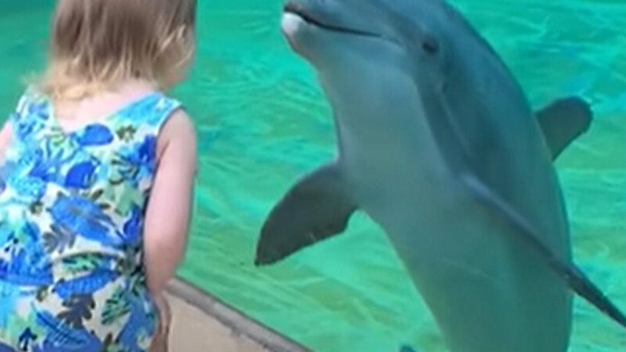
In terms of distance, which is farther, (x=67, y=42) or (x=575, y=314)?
(x=575, y=314)

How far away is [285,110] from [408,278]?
1.86 metres

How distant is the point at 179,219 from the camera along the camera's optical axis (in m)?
2.38

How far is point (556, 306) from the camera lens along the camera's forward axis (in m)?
2.90

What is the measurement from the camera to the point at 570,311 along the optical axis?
300 cm

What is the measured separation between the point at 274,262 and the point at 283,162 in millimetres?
1324

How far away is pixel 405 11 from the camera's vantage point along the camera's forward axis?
249 cm

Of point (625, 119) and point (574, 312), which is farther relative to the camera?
point (625, 119)

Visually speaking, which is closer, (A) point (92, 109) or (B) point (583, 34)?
(A) point (92, 109)

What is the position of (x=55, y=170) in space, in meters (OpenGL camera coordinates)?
(-0.49, 0.01, -2.37)

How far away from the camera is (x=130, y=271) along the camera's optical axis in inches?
94.7

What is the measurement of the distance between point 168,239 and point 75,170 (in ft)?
0.72

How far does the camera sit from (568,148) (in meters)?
3.53

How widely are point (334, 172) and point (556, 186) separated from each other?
50 cm

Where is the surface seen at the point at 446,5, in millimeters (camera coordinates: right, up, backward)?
(285, 365, -2631)

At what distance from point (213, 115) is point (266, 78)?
30cm

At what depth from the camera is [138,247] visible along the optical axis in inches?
95.0

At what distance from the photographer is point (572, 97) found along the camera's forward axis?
287 cm

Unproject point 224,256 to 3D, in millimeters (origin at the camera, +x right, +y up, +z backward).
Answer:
(-285, -260, -4008)

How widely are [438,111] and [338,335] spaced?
45.5 inches

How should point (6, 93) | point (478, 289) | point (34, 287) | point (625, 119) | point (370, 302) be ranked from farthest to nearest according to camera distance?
point (6, 93)
point (625, 119)
point (370, 302)
point (478, 289)
point (34, 287)

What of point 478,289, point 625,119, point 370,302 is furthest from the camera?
point 625,119

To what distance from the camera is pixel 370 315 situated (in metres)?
3.58
